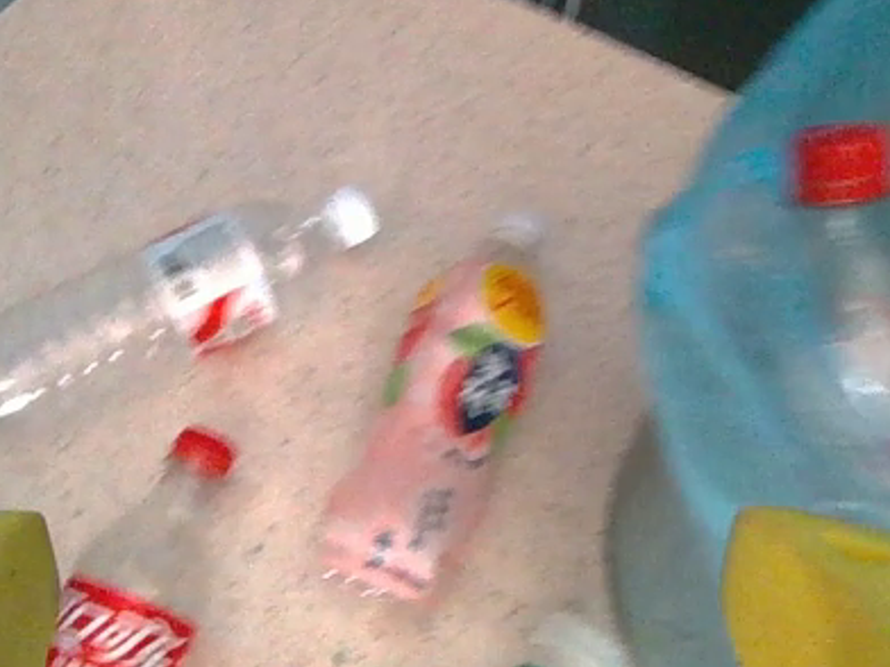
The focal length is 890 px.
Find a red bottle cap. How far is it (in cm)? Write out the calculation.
Pixel: (843, 159)
Endpoints: (844, 126), (850, 203)
Span in pixels = √((850 − 844)² + (203 − 126)²) = 77 px
True span ≈ 2.1 cm
Depth = focal length × true span / span in pixels = 890 × 2.1 / 77 = 24.3 cm
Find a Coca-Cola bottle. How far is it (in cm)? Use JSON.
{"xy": [132, 602], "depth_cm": 36.8}
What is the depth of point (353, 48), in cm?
61.6
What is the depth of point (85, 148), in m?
0.573
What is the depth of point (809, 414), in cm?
17.7
